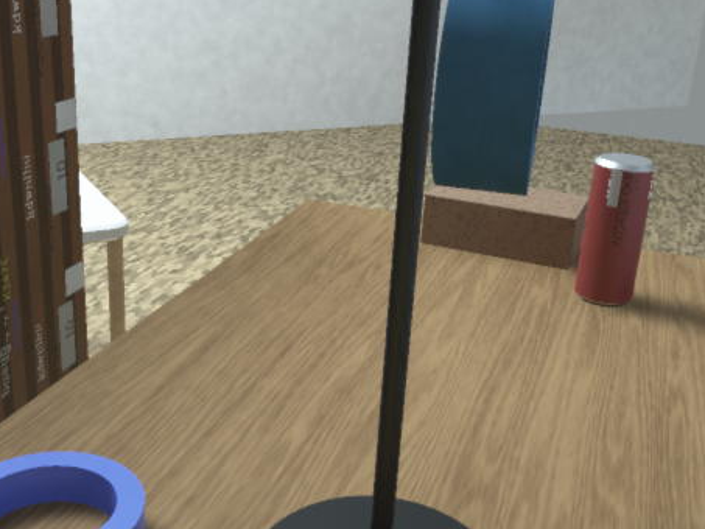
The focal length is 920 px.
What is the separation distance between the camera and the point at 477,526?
526 mm

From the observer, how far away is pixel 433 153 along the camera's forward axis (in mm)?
456

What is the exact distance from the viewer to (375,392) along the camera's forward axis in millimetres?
668

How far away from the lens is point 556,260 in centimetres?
93.8

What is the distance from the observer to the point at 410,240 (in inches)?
15.67

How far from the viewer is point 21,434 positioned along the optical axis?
1.923ft

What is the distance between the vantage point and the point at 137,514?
0.478m
